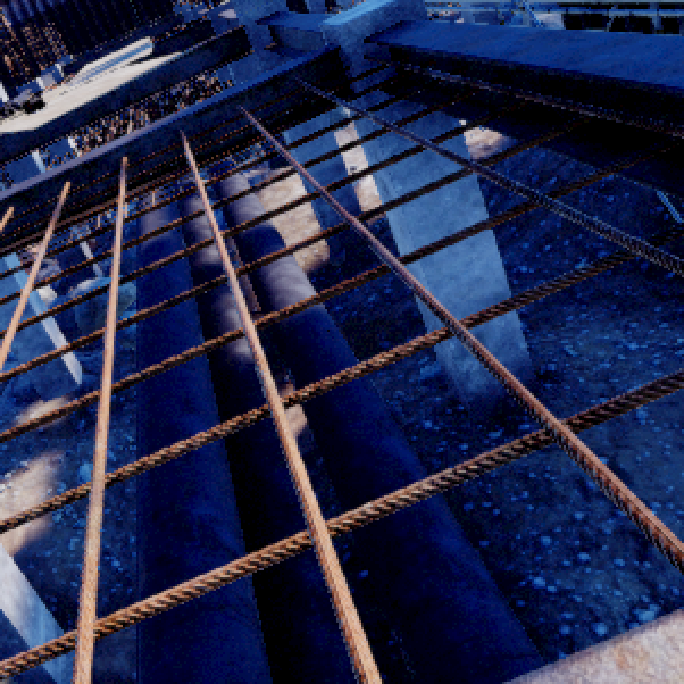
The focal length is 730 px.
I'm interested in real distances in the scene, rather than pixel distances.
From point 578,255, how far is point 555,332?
120 centimetres

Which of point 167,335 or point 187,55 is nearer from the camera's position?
point 167,335

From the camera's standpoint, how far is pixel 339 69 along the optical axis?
505cm

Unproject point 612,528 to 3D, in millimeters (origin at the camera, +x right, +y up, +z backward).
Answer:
(1719, -1187, -5240)

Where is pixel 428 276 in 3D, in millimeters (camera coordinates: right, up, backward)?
(637, 543, -5839)

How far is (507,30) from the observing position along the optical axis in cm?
356

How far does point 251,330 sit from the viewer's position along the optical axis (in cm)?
206

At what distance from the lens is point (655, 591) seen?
190 inches

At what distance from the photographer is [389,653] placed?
5.16 m

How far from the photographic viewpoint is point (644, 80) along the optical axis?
7.69ft

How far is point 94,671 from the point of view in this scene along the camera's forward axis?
7.18 m

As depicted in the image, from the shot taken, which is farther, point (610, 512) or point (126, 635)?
point (126, 635)

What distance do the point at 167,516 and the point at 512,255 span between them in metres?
5.58

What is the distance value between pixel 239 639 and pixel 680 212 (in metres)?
6.27

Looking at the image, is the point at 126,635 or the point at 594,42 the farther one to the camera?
the point at 126,635

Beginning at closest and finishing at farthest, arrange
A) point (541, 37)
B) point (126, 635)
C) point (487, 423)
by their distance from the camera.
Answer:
point (541, 37), point (487, 423), point (126, 635)

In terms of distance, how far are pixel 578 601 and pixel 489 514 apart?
99 centimetres

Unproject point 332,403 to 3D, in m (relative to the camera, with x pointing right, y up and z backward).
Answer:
(-0.12, -0.49, -6.25)

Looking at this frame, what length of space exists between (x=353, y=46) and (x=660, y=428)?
3594 millimetres

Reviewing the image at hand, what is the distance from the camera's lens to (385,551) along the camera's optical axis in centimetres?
482

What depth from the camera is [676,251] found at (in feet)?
25.3

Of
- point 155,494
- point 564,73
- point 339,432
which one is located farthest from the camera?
point 339,432

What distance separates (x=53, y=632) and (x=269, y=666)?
399 cm
